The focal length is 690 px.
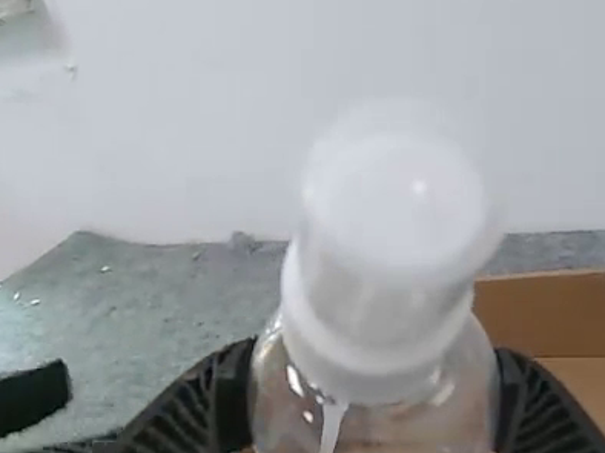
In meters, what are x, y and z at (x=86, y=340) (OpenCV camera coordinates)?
(-0.171, 0.091, 0.579)

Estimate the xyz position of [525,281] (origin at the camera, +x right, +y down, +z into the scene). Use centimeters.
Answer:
(11.5, 2.9, 34.9)

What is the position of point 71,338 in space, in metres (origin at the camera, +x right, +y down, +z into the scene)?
(-0.187, 0.092, 0.592)

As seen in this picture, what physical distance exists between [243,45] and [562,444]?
0.507 m

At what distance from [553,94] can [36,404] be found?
1.236 ft

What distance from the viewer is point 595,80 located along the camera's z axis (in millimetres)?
433

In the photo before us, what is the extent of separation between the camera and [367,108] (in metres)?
0.531

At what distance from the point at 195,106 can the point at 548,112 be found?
12.15 inches

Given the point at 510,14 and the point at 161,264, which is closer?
the point at 510,14

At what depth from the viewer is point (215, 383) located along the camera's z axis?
0.371ft

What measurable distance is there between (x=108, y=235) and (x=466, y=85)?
1.477 feet

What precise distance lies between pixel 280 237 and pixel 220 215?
68mm

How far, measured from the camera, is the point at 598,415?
31.6cm

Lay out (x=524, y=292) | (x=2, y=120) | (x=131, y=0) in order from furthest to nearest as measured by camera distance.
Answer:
(x=2, y=120) > (x=131, y=0) > (x=524, y=292)

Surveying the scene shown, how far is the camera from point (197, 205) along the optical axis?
68.2 centimetres

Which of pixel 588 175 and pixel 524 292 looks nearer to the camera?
pixel 524 292

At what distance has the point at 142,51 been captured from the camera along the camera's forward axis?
0.623 meters

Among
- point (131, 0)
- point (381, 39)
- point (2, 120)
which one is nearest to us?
point (381, 39)

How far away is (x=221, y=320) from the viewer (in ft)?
1.754

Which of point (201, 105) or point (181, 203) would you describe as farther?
point (181, 203)

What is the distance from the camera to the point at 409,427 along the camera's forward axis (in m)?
0.112

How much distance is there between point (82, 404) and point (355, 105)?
28.9 cm

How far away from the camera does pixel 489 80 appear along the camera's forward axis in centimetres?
47.1
